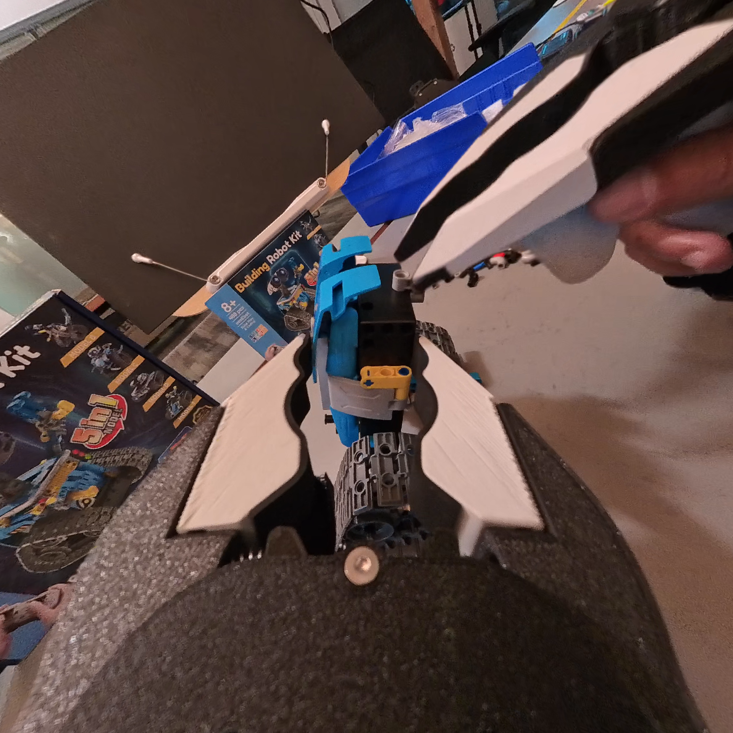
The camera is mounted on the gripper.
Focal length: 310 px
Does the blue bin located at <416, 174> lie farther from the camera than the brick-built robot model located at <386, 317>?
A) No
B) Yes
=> B) Yes
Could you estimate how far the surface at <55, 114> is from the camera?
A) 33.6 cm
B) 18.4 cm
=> A) 33.6 cm
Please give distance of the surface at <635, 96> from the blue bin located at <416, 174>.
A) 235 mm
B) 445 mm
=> B) 445 mm
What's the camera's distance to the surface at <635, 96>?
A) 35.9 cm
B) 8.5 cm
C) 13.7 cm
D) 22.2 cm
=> B) 8.5 cm
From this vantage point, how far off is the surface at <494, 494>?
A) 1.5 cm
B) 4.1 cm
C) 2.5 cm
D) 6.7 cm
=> D) 6.7 cm
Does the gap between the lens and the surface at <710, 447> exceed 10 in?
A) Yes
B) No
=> B) No
